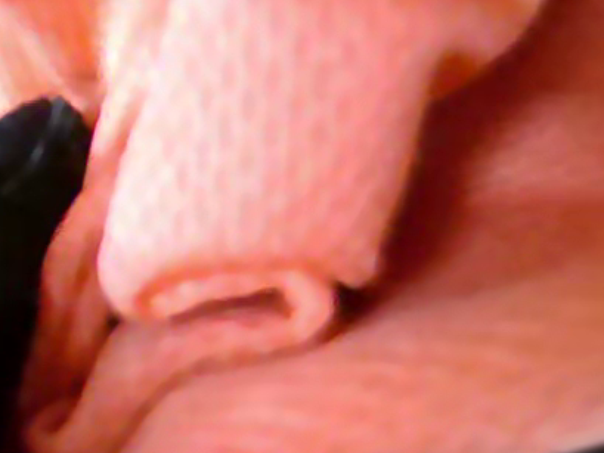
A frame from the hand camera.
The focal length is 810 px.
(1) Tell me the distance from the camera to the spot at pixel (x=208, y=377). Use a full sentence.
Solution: The spot at pixel (x=208, y=377) has a depth from the camera of 0.074 m.
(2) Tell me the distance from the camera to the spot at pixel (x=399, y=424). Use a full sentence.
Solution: The spot at pixel (x=399, y=424) has a depth from the camera of 0.071 m.
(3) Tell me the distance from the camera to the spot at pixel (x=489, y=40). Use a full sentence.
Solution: The spot at pixel (x=489, y=40) has a depth from the camera of 0.080 m.
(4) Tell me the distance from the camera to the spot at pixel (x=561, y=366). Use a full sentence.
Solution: The spot at pixel (x=561, y=366) has a depth from the camera of 0.072 m.
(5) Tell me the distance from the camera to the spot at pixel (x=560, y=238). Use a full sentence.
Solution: The spot at pixel (x=560, y=238) has a depth from the camera of 0.078 m.
